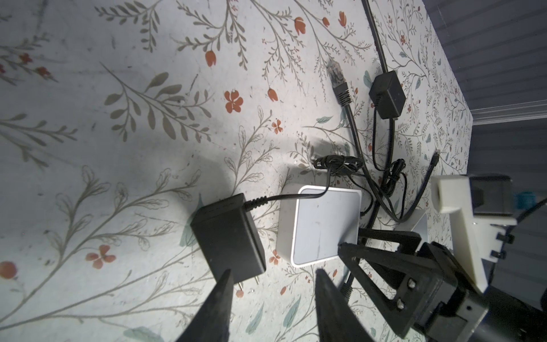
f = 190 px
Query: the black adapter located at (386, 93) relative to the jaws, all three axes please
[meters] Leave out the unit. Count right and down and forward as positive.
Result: 0.150, -0.060, 0.203
